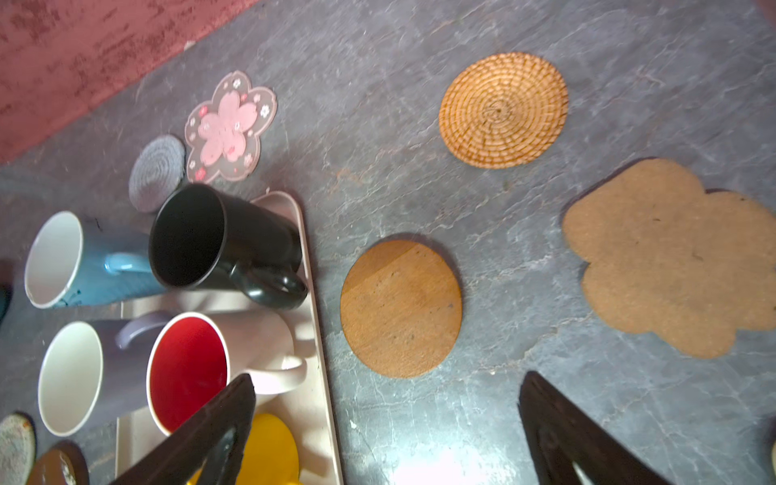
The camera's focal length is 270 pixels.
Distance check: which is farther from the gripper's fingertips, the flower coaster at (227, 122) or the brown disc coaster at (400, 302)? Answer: flower coaster
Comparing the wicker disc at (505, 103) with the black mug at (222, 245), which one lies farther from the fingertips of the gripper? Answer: wicker disc
